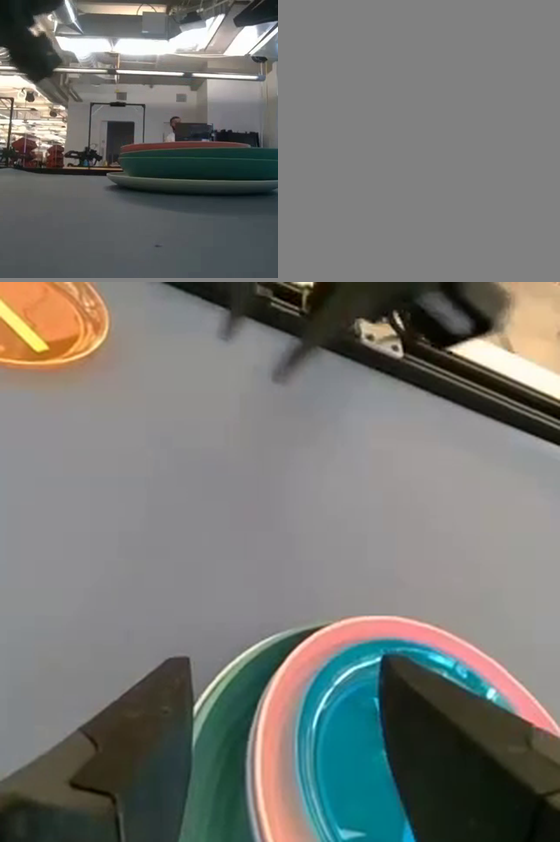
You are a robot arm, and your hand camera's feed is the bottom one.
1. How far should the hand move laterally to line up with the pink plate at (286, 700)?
right by 0.6 inches
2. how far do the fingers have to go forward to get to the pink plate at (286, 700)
5.2 inches
